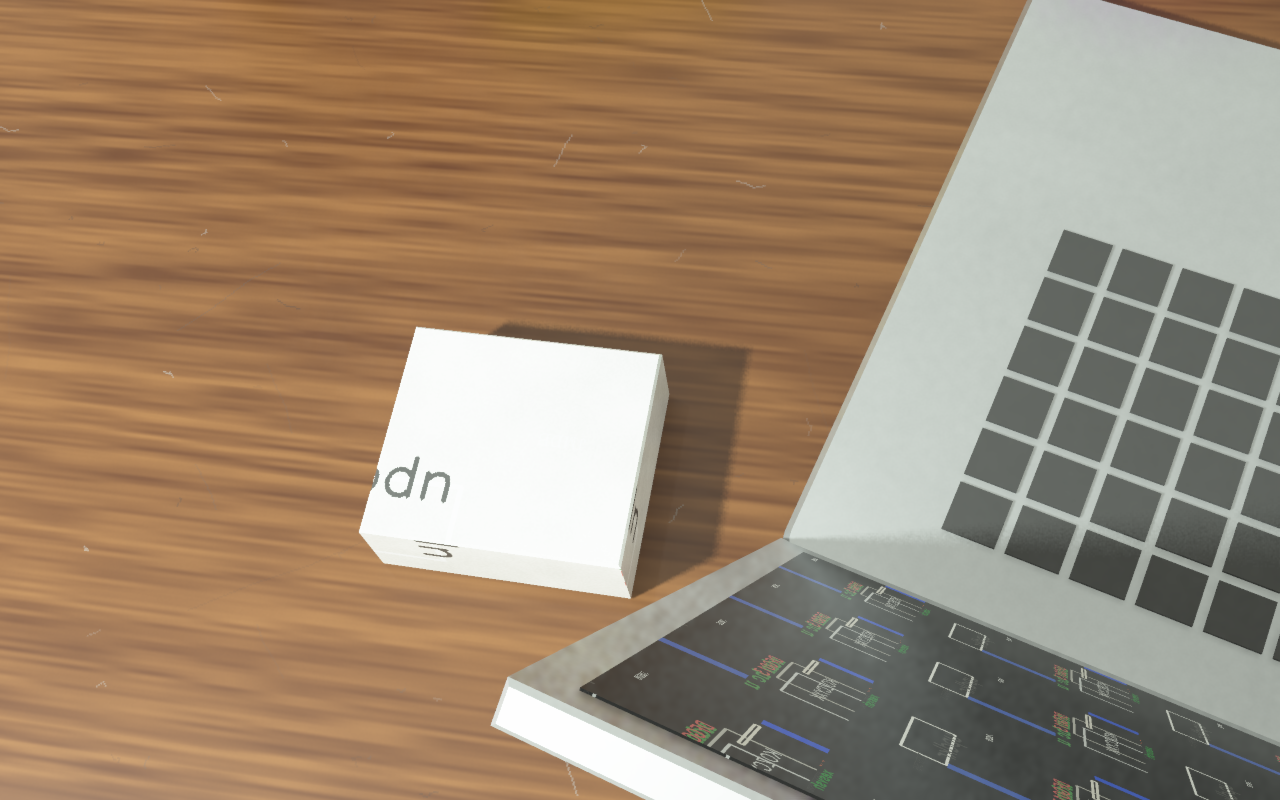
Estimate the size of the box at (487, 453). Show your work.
Physical size ≈ 8.1 cm
Opposite edges: (385, 439), (653, 477)
Size in pixels = √((653 - 385)² + (477 - 439)²) = 271 px
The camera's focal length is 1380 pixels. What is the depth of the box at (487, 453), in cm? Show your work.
Depth = focal length · physical size / size in pixels = 1380 · 8.1 / 271 = 41.2 cm
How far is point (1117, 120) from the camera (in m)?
0.461
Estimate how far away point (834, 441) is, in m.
0.420
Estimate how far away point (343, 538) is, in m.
0.435
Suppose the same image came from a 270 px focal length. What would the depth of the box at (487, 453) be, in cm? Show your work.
Depth = focal length · physical size / size in pixels = 270 · 8.1 / 271 = 8.1 cm
